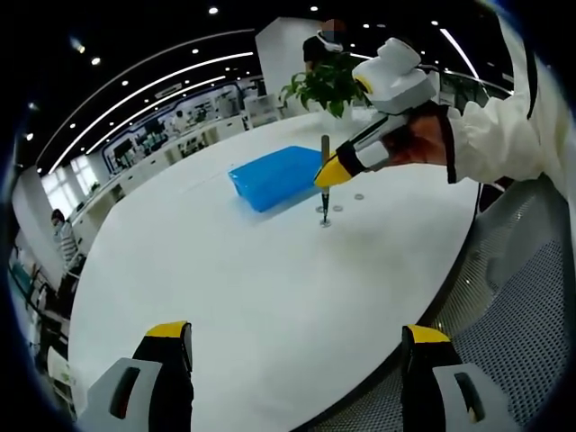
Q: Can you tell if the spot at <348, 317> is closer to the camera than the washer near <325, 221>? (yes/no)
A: yes
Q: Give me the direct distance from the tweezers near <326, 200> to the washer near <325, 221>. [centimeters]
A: 3.6cm
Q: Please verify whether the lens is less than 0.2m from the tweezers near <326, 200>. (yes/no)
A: no
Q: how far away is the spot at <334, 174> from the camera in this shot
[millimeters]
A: 204mm
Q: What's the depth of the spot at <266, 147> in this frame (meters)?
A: 0.620m
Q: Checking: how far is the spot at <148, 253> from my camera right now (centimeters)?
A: 29.4cm
